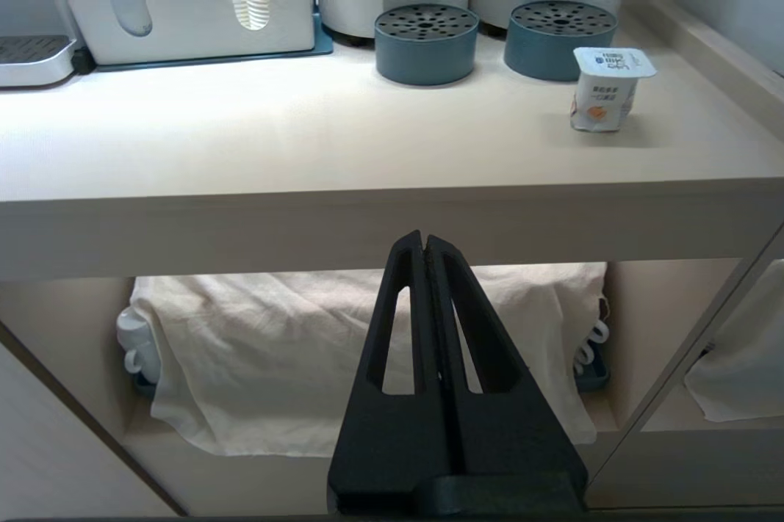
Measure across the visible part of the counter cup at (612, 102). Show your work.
Physical size ≈ 7.4 cm
Edge pixels: (611, 132), (615, 48)
Size in the image = √((615 − 611)² + (132 − 48)²) = 84 px
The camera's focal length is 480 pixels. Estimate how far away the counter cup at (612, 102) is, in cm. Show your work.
Depth = focal length × physical size / size in the image = 480 × 7.4 / 84 = 42.3 cm
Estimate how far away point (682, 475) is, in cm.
90.5
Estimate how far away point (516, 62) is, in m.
0.56
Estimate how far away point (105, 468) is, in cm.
79.6
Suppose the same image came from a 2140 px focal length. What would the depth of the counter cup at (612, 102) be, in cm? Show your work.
Depth = focal length × physical size / size in the image = 2140 × 7.4 / 84 = 188.5 cm
